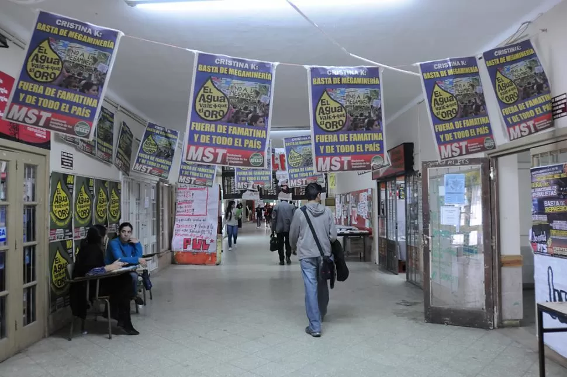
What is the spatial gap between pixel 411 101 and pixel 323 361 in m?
4.89

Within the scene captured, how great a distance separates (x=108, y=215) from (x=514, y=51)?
18.8ft

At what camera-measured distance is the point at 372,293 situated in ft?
20.8

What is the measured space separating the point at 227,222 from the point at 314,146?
933cm

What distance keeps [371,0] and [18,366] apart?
459 cm

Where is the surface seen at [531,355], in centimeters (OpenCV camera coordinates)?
(235, 158, 371)

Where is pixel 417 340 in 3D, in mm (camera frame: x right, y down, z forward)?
(1413, 1604, 4129)

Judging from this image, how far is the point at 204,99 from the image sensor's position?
370 cm

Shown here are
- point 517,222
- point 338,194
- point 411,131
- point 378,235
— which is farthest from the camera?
point 338,194

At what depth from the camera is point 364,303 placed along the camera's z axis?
18.7 ft

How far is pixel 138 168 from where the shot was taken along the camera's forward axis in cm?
683

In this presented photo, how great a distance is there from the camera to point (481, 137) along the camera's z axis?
3.83 metres

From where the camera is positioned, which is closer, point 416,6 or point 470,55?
point 416,6

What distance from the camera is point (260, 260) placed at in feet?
33.8

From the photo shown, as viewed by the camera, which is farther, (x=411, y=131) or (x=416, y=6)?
(x=411, y=131)

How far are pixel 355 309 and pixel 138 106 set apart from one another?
201 inches

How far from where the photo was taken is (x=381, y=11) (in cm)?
371

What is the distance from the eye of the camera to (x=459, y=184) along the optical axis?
15.5 feet

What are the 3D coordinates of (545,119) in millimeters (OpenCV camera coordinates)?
(2364, -621, 3541)

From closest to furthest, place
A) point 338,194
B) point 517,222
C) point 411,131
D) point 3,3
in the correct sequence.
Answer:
point 3,3, point 517,222, point 411,131, point 338,194

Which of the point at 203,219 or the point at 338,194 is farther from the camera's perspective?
the point at 338,194

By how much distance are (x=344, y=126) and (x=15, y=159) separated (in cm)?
329

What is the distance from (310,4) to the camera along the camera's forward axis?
141 inches
